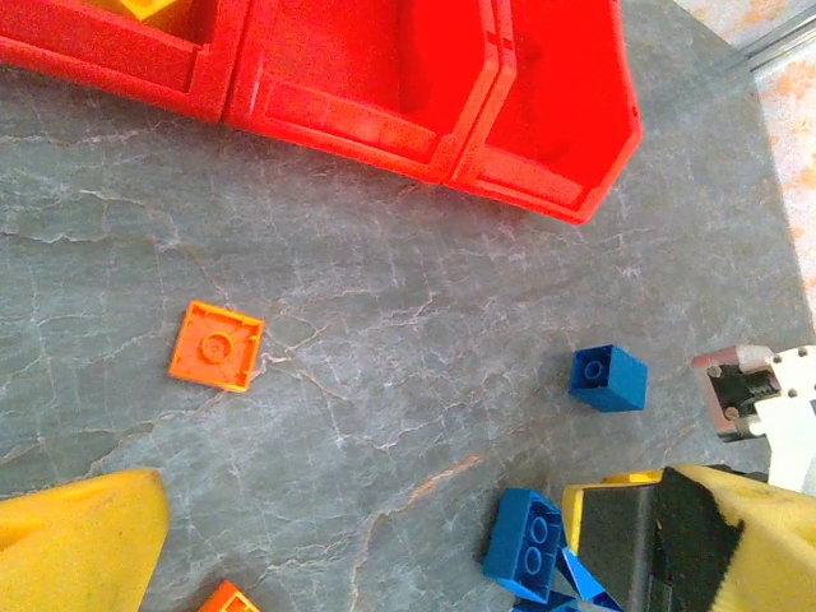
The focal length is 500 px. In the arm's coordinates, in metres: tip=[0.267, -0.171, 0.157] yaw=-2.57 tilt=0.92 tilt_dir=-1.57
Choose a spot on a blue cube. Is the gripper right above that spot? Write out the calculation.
Blue cube: pixel (608, 378)
Going straight down, the gripper lands at: (211, 472)
Offset right in the picture ≈ 0.229 m
Offset up in the picture ≈ 0.051 m
Picture right, in the arm's axes = (cos(yaw), sin(yaw)) = (cos(-2.57), sin(-2.57)) = (-0.841, -0.541)
Picture up, in the arm's axes = (-sin(yaw), cos(yaw)) = (0.541, -0.841)
Move = offset right × picture right + offset up × picture up = 0.229 × (-0.841, -0.541) + 0.051 × (0.541, -0.841) = (-0.165, -0.167) m
New position = tip + move = (0.267, -0.171) + (-0.165, -0.167) = (0.102, -0.338) m
Length of the move = √((-0.165)² + (-0.167)²) = 0.235 m
Lined up (within 0.02 m)? 0.235 ≥ 0.02, so no
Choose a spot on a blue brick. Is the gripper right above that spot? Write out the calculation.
Blue brick: pixel (529, 542)
Going straight down, the gripper lands at: (211, 472)
Offset right in the picture ≈ 0.160 m
Offset up in the picture ≈ -0.039 m
Picture right, in the arm's axes = (cos(yaw), sin(yaw)) = (cos(-2.57), sin(-2.57)) = (-0.841, -0.541)
Picture up, in the arm's axes = (-sin(yaw), cos(yaw)) = (0.541, -0.841)
Move = offset right × picture right + offset up × picture up = 0.160 × (-0.841, -0.541) + (-0.039) × (0.541, -0.841) = (-0.156, -0.054) m
New position = tip + move = (0.267, -0.171) + (-0.156, -0.054) = (0.111, -0.225) m
Length of the move = √((-0.156)² + (-0.054)²) = 0.165 m
Lined up (within 0.02 m)? 0.165 ≥ 0.02, so no
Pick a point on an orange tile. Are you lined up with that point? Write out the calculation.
Orange tile: pixel (218, 346)
Going straight down, the gripper lands at: (211, 472)
Offset right in the picture ≈ -0.004 m
Offset up in the picture ≈ 0.053 m
Picture right, in the arm's axes = (cos(yaw), sin(yaw)) = (cos(-2.57), sin(-2.57)) = (-0.841, -0.541)
Picture up, in the arm's axes = (-sin(yaw), cos(yaw)) = (0.541, -0.841)
Move = offset right × picture right + offset up × picture up = -0.004 × (-0.841, -0.541) + 0.053 × (0.541, -0.841) = (0.032, -0.042) m
New position = tip + move = (0.267, -0.171) + (0.032, -0.042) = (0.299, -0.213) m
Length of the move = √(0.032² + (-0.042)²) = 0.053 m
Lined up (within 0.02 m)? 0.053 ≥ 0.02, so no
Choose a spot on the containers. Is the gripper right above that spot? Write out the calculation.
Containers: pixel (384, 77)
Going straight down, the gripper lands at: (211, 472)
Offset right in the picture ≈ 0.080 m
Offset up in the picture ≈ 0.232 m
Picture right, in the arm's axes = (cos(yaw), sin(yaw)) = (cos(-2.57), sin(-2.57)) = (-0.841, -0.541)
Picture up, in the arm's axes = (-sin(yaw), cos(yaw)) = (0.541, -0.841)
Move = offset right × picture right + offset up × picture up = 0.080 × (-0.841, -0.541) + 0.232 × (0.541, -0.841) = (0.058, -0.238) m
New position = tip + move = (0.267, -0.171) + (0.058, -0.238) = (0.325, -0.409) m
Length of the move = √(0.058² + (-0.238)²) = 0.245 m
Lined up (within 0.02 m)? 0.245 ≥ 0.02, so no
